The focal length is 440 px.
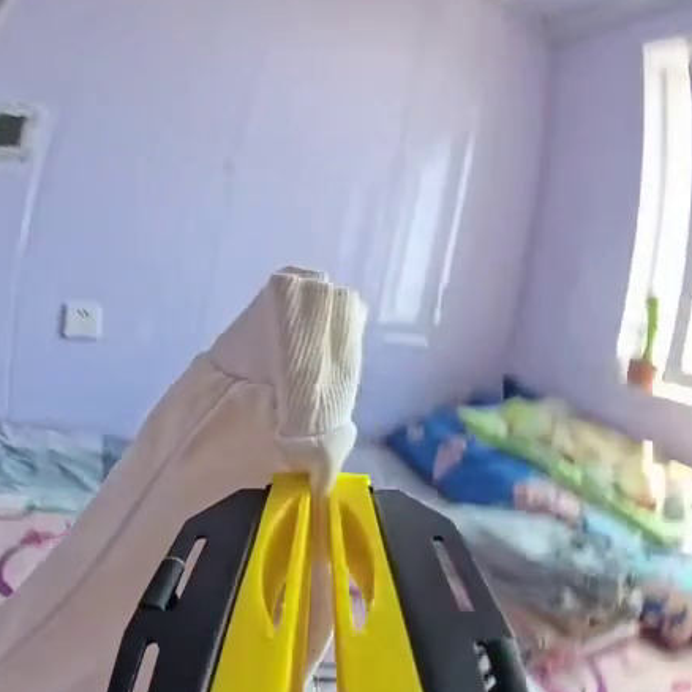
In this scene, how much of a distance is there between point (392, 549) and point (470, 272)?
1745 mm

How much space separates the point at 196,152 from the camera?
1262mm

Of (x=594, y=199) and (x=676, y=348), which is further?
(x=594, y=199)

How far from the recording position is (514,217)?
5.941 ft

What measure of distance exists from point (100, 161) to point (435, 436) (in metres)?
1.298

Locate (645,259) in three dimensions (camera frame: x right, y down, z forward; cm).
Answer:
(110.8, -38.7, 148.0)

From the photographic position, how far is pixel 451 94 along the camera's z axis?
5.326ft

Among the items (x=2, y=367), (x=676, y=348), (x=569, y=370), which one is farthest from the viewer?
(x=569, y=370)

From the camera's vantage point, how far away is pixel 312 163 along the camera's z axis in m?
1.417

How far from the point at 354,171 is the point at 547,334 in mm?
963

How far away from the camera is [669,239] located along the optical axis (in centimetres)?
142.1

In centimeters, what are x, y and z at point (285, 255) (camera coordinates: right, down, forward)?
(-18.7, -29.0, 140.6)

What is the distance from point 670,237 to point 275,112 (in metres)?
1.421

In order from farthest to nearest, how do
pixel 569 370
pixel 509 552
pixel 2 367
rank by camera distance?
pixel 569 370 > pixel 2 367 > pixel 509 552

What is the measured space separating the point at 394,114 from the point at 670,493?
1.455 m

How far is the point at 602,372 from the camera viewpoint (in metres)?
1.487

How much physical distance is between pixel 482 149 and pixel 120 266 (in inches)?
54.94

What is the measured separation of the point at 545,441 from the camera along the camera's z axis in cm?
118.0

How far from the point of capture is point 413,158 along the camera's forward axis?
1576 mm

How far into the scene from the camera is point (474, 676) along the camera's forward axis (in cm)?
5.7

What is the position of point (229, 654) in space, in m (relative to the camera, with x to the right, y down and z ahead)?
(-0.020, 0.051, 0.061)

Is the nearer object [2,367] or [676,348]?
[2,367]

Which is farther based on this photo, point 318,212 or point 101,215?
point 318,212
